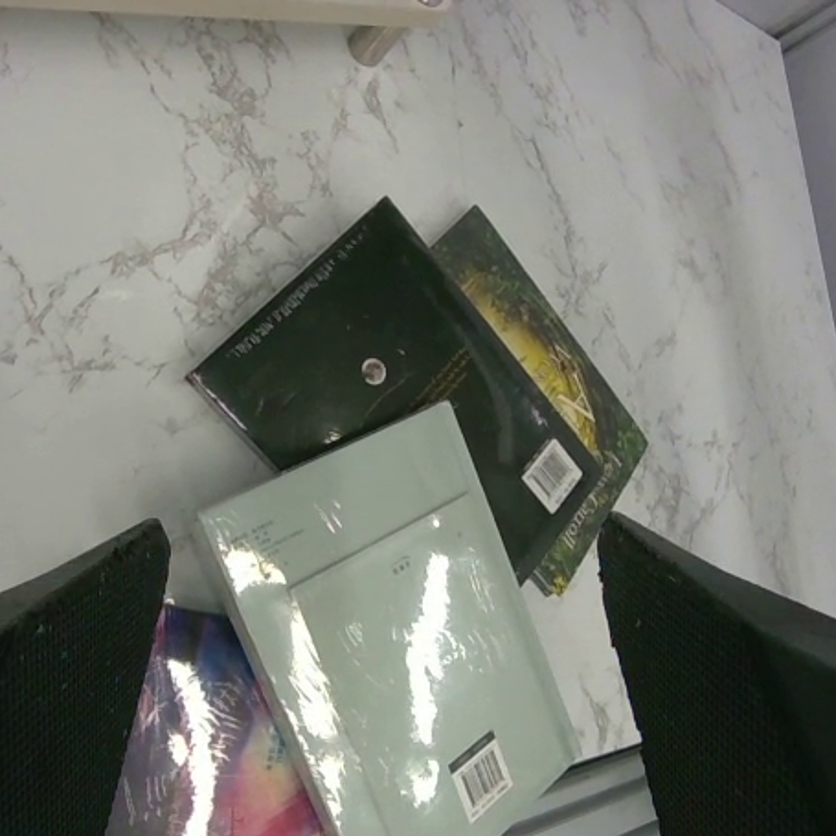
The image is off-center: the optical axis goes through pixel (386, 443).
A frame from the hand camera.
From the gripper's fingertips, what is the position of the white barcode label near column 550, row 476, in centimeters? Axes: x forward, y left, z up.
(28.5, -10.0, -0.2)

Compute the offset of the barcode sticker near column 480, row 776 from the fingertips (where they meet when closed) in the camera frame, x forward, y left, z up, in centimeters.
(21.2, -4.9, -15.0)

